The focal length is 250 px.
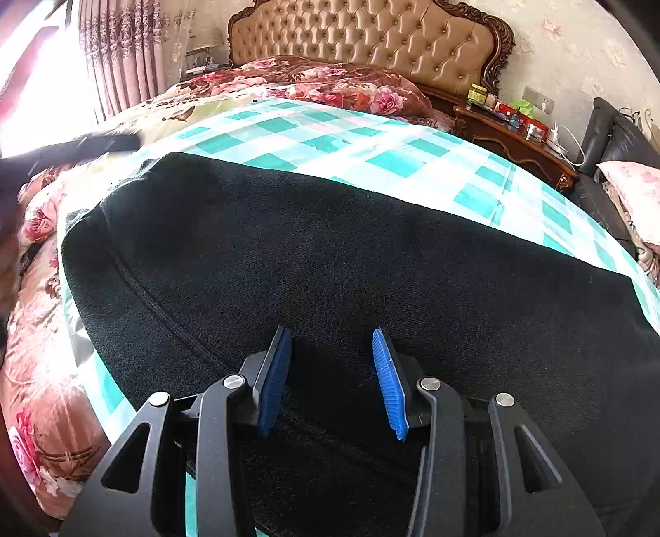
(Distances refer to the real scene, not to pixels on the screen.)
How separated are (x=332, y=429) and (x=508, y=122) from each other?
4.001 feet

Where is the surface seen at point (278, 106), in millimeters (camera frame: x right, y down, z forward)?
(-116, -365, 459)

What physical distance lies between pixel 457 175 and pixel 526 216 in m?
0.102

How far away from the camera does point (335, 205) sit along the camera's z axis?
178mm

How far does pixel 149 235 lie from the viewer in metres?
0.154

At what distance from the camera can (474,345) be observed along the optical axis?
0.117 m

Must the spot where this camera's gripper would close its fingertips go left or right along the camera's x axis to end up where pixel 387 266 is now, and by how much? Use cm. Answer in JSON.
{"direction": "right", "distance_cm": 3.2}

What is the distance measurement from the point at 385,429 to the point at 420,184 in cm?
23.8

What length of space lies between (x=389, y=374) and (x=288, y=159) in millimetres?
277

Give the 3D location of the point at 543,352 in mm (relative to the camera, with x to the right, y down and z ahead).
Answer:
(130, 47, 110)

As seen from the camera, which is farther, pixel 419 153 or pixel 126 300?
pixel 419 153

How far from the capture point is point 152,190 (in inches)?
6.87

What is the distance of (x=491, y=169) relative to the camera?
310 millimetres

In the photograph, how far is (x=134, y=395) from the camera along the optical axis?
0.294ft

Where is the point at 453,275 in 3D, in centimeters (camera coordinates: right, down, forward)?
(7.5, 0.1, 14.5)

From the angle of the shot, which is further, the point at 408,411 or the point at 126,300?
the point at 126,300

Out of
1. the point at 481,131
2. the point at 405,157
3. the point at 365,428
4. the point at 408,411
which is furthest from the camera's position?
the point at 481,131

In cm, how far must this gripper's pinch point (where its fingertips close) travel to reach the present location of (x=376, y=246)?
6.7

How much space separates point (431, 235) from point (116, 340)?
21.2cm

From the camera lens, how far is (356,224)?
6.64 inches

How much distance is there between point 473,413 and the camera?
0.066 metres

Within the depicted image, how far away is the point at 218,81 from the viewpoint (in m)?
0.884

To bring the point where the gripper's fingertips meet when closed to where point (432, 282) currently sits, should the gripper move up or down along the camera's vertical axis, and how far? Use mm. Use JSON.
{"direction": "up", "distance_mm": 32}

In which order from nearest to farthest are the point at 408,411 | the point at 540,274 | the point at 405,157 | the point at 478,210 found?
1. the point at 408,411
2. the point at 540,274
3. the point at 478,210
4. the point at 405,157

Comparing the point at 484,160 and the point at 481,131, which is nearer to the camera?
the point at 484,160

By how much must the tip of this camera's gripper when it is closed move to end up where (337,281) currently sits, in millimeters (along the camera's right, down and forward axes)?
(2, -32, 14)

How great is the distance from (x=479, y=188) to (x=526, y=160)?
2.516 ft
